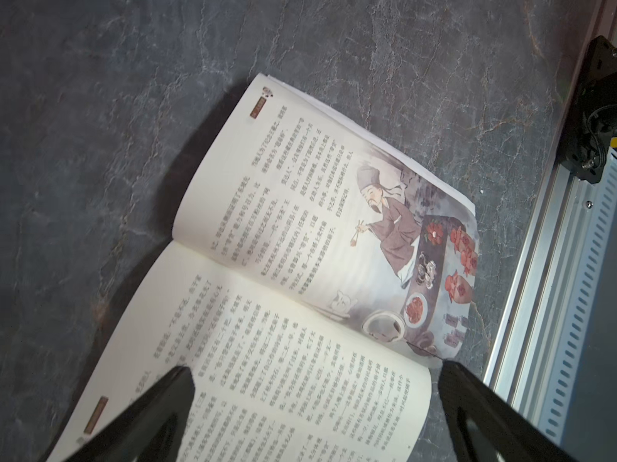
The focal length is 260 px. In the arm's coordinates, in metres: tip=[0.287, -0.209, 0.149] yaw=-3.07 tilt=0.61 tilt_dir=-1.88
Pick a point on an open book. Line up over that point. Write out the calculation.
Open book: at (290, 281)
Spot straight below the gripper: (279, 308)
Error right in the image ≈ 0.008 m
Error up in the image ≈ 0.022 m
Image right, in the arm's axes = (cos(yaw), sin(yaw)) = (cos(-3.07), sin(-3.07)) = (-0.997, -0.072)
Image up, in the arm's axes = (-sin(yaw), cos(yaw)) = (0.072, -0.997)
Move = error right · image right + error up · image up = 0.008 · (-0.997, -0.072) + 0.022 · (0.072, -0.997) = (-0.006, -0.023) m
Target = tip + move = (0.287, -0.209) + (-0.006, -0.023) = (0.281, -0.232) m
Distance to move = √((-0.006)² + (-0.023)²) = 0.024 m
Lined up before moving (within 0.02 m)? 0.024 ≥ 0.02, so no
